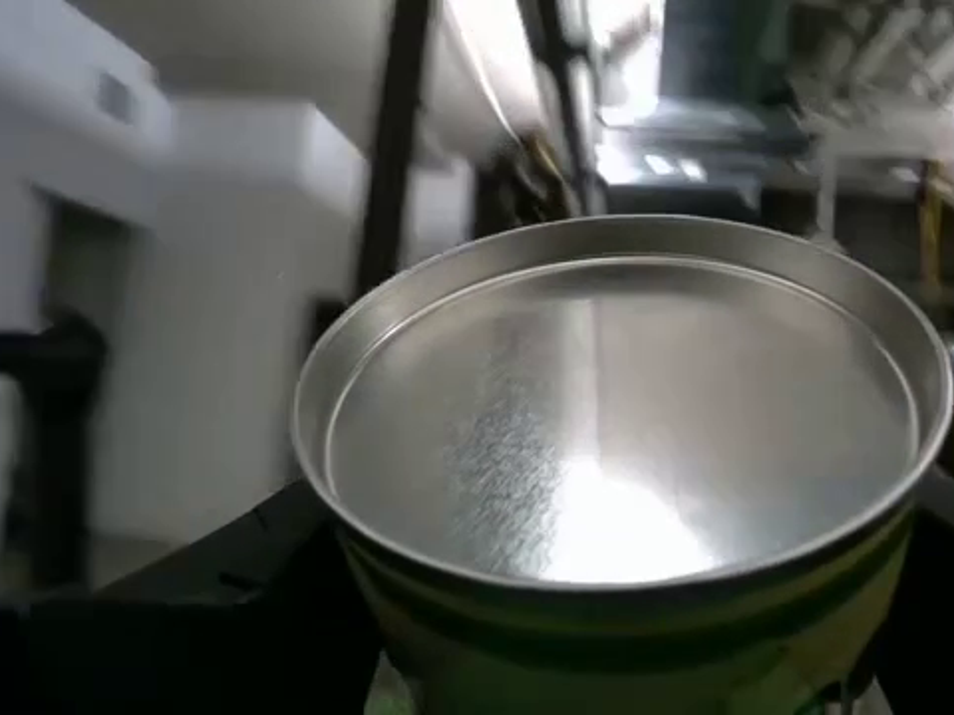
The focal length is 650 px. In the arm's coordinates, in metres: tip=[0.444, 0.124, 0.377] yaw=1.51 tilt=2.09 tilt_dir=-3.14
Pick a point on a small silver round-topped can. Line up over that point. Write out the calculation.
Small silver round-topped can: at (621, 410)
Going straight down, the gripper lands at: (629, 464)
Gap right in the image ≈ -0.004 m
Gap up in the image ≈ -0.020 m (as if seen from straight overhead; perspective puts the point's pixel above the landing spot)
Image right, in the arm's axes = (cos(yaw), sin(yaw)) = (cos(1.51), sin(1.51)) = (0.061, 0.998)
Image up, in the arm's axes = (-sin(yaw), cos(yaw)) = (-0.998, 0.061)
Move = gap right * image right + gap up * image up = -0.004 * (0.061, 0.998) + (-0.020) * (-0.998, 0.061) = (0.020, -0.005) m
Goal = tip + move = (0.444, 0.124) + (0.020, -0.005) = (0.464, 0.119) m
Distance to move = sqrt(0.020^2 + (-0.005)^2) = 0.021 m
Lined up to begin with (within 0.02 m)? 0.021 >= 0.02, so no
